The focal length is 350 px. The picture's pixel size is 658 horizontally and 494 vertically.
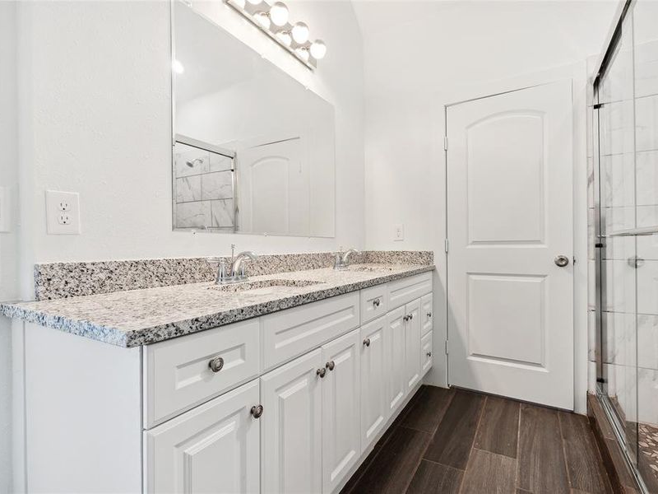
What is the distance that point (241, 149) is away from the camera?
1.60 metres

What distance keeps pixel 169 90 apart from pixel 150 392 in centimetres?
110

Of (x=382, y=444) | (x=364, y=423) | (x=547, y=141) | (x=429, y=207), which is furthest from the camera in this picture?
(x=429, y=207)

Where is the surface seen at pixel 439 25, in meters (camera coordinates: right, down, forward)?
(0.76, -1.52, 2.36)

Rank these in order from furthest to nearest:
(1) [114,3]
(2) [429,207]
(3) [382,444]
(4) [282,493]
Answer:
(2) [429,207]
(3) [382,444]
(1) [114,3]
(4) [282,493]

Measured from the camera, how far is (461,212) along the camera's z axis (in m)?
2.27

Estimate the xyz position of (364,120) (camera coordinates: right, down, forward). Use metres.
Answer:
(0.28, -0.98, 2.68)

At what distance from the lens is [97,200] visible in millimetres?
1080

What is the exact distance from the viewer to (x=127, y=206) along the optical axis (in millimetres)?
1159

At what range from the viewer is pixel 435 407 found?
80.8 inches

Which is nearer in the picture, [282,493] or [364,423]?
[282,493]

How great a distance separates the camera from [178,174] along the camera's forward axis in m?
1.31

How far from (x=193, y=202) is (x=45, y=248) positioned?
504 millimetres

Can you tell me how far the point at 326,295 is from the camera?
114cm

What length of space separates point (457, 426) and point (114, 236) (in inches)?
72.0

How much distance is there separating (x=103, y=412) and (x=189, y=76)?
1.19m

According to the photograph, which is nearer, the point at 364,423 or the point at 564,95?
the point at 364,423

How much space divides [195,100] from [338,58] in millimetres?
1355

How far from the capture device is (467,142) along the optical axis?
2.25 m

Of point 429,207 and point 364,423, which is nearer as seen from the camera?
point 364,423

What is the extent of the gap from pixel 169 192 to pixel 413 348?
147 centimetres

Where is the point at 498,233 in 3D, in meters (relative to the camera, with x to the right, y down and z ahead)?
(1.07, -0.08, 2.15)

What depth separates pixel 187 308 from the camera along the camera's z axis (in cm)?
81
